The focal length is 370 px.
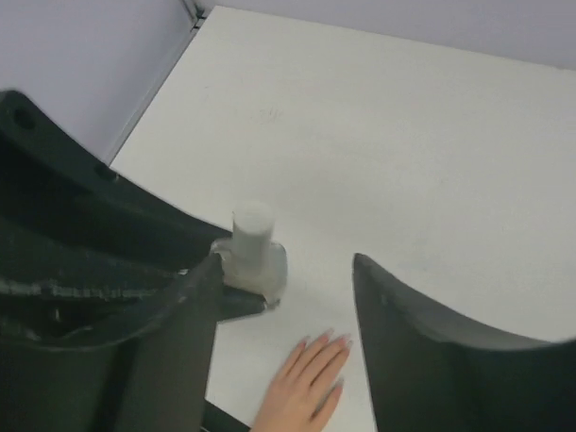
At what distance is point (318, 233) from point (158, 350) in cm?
51.2

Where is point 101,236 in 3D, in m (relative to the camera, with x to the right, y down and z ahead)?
(-0.081, 0.009, 0.160)

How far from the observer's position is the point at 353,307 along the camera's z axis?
527 mm

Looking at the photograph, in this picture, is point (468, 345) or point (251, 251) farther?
point (251, 251)

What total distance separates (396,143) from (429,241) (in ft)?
0.57

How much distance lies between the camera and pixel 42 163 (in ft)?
0.43

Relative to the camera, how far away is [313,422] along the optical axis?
1.517 feet

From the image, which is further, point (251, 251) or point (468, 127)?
point (468, 127)

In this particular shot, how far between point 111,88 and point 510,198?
768 millimetres

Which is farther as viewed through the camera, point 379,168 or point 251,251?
point 379,168

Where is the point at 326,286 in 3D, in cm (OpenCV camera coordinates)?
(5.7, 10.4, 54.6)

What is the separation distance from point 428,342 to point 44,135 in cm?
14.3

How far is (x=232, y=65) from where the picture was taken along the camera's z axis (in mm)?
753

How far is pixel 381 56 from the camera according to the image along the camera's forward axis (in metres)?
0.68

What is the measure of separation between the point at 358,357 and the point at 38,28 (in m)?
0.72

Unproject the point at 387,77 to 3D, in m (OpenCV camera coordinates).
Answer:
(0.178, -0.248, 0.658)

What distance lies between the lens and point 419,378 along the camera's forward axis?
7.0 centimetres

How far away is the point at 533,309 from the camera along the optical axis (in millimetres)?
475

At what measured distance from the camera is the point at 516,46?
1.961 feet

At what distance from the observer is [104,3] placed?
69.0 cm

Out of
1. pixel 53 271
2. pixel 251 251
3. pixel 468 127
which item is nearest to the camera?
pixel 53 271

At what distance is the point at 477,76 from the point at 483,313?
396mm

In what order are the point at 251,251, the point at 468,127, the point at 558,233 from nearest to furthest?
the point at 251,251 < the point at 558,233 < the point at 468,127
